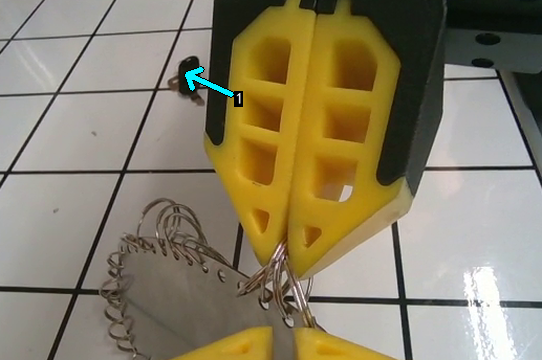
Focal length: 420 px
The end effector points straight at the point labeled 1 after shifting 3.4 inches to the left and 0.2 inches up.
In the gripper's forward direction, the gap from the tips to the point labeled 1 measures 12.3 inches.
